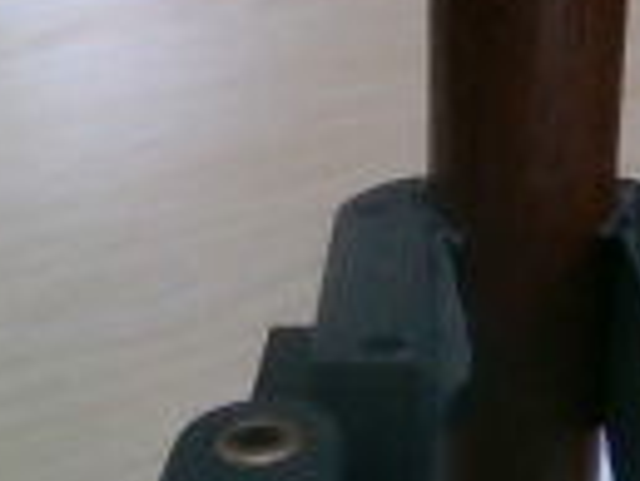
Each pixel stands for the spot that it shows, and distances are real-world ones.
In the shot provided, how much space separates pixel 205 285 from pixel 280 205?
1.53 inches

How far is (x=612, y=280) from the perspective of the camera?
0.096m

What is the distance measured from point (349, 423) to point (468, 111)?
3.1 cm

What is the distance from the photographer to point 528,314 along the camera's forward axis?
3.78 inches

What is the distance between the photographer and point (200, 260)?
1.017 ft

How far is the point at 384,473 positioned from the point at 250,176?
262 millimetres

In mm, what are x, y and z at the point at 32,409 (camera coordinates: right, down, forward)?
(-69, 41, 270)

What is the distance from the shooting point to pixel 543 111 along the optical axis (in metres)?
0.091

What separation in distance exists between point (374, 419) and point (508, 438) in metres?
0.028

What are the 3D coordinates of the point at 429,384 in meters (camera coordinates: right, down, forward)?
(0.008, 0.010, 0.077)

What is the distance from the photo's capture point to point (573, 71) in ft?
0.298

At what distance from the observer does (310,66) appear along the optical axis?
14.77 inches

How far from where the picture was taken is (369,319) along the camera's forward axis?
8.2cm

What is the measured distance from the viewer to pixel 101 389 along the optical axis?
277 mm

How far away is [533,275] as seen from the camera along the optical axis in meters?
0.095

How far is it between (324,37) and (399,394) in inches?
12.74

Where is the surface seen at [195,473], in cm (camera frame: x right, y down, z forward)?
(-0.8, 1.5, 6.9)
